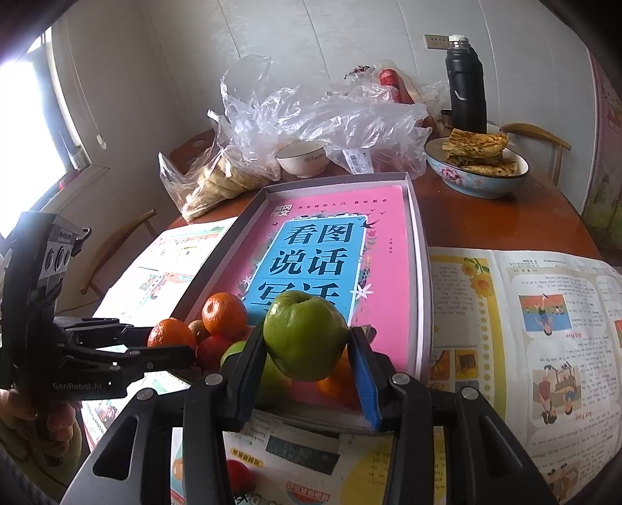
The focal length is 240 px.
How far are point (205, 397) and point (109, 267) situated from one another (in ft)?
3.547

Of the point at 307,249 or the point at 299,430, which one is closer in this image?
the point at 299,430

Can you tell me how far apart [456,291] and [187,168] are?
113.4 cm

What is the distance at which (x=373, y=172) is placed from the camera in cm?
32.3

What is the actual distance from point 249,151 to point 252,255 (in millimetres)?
240

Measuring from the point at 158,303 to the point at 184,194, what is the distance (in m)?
0.272

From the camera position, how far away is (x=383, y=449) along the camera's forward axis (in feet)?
0.390

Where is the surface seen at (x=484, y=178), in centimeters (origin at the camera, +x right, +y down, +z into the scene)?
(22.5, -12.0, 22.7)

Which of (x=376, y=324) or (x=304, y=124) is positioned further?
(x=304, y=124)

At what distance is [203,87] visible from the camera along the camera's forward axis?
932 mm

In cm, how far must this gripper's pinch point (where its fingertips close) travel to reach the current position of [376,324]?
7.3

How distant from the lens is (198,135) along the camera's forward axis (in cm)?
102.0

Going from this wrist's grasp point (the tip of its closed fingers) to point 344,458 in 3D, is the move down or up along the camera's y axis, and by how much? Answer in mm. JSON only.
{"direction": "down", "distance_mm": 87}

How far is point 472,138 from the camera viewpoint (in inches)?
10.59

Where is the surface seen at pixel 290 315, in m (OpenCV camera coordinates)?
(-0.008, 0.019, 0.103)

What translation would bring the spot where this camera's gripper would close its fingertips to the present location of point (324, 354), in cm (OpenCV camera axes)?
(0.6, 0.1, -2.7)

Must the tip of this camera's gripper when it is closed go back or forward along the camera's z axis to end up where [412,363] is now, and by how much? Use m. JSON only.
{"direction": "forward", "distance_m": 0.019}

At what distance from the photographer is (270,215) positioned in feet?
1.147

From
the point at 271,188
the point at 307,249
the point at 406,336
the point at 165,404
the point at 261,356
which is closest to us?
the point at 165,404

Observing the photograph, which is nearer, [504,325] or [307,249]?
[504,325]

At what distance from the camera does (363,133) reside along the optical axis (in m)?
0.281

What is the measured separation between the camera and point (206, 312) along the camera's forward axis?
19.4 centimetres

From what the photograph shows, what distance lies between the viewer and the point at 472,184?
248 millimetres

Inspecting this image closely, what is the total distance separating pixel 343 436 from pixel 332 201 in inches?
11.44

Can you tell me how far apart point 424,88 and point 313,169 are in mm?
422

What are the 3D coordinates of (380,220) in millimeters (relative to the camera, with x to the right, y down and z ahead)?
(86, -61, 271)

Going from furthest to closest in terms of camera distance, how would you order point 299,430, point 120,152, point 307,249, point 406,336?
point 120,152, point 307,249, point 406,336, point 299,430
